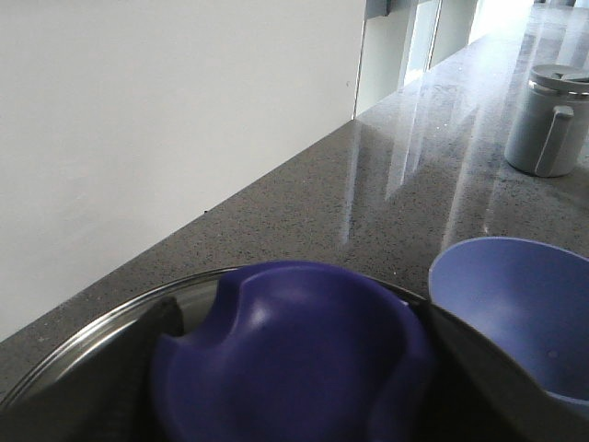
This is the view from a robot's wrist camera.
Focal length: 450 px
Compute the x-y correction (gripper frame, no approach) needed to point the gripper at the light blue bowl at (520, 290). right 0.19 m, then down 0.12 m
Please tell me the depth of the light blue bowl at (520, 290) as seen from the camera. 0.37 m
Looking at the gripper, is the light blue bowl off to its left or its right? right
